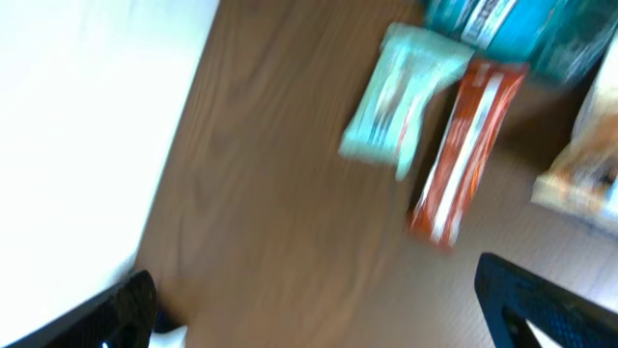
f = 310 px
point (239, 45) further than 7 in from cam
Answer: Yep
How far is point (90, 110) from me, looking through this camera? I need it in inches. Number only.
Answer: 13
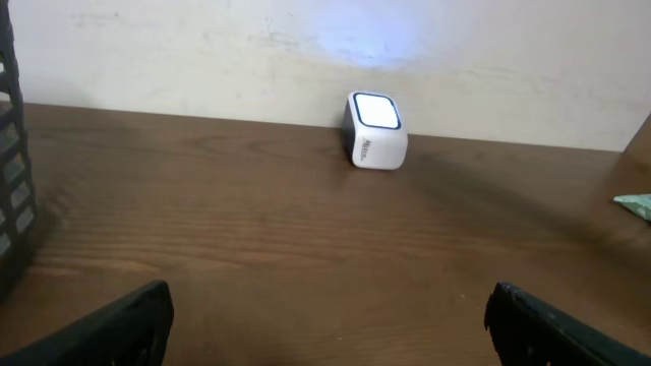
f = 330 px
point (452, 139) further than 20 in from cam
Answer: Yep
How far is point (77, 285) from me, looking through this camera? I need it in inches. Number only.
Answer: 11
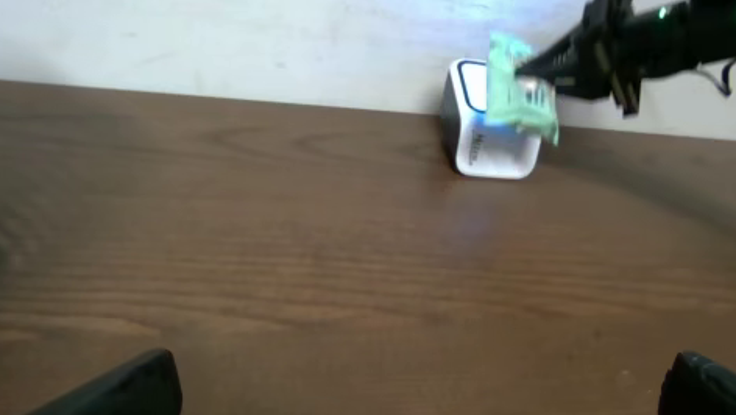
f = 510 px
point (668, 244) further than 40 in from cam
Answer: Nope
How far is point (197, 222) from me, looking through this camera? I need it in inches. Number only.
Answer: 16
